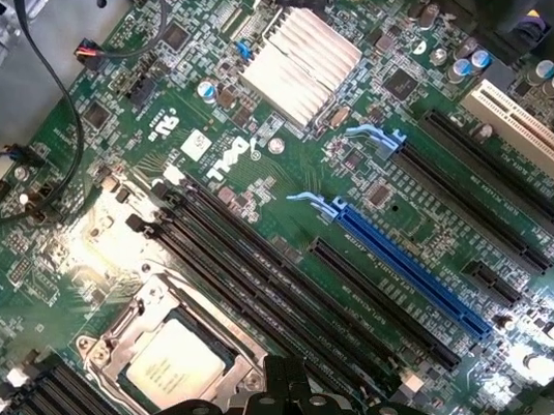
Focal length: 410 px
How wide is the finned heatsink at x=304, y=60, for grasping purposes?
~4 cm
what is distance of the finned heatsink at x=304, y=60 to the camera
~19 cm
